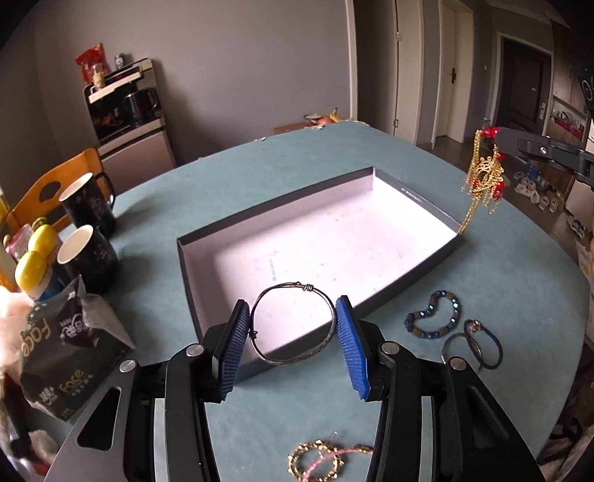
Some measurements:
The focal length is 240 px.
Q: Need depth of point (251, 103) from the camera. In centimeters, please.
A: 126 centimetres
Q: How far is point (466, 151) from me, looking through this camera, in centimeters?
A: 234 centimetres
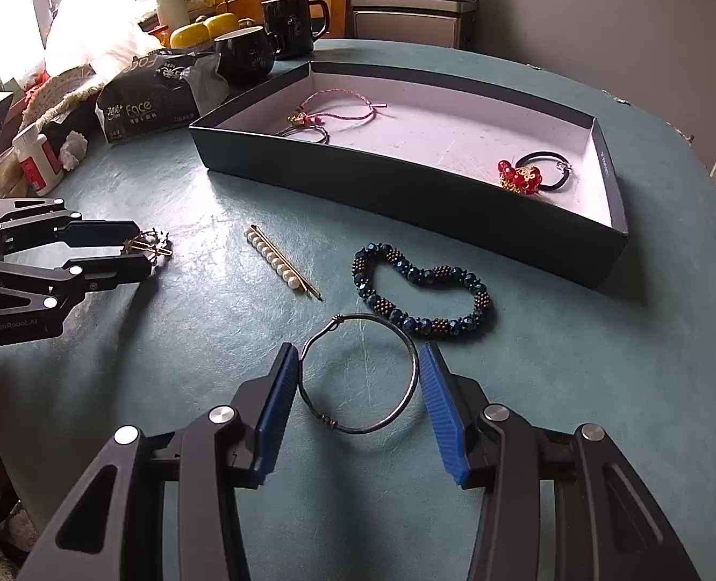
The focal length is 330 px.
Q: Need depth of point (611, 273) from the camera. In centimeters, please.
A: 16 centimetres
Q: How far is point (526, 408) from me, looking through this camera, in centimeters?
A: 12 centimetres
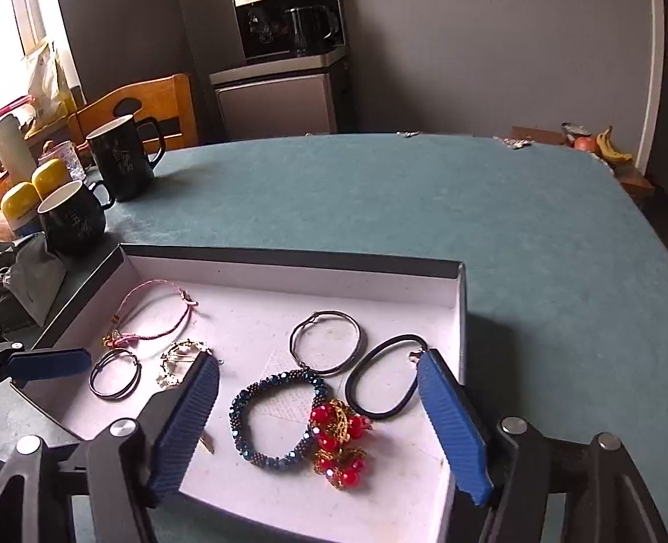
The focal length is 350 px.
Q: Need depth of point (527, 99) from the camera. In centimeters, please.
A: 109 centimetres
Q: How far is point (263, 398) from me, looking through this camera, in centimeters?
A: 20 centimetres
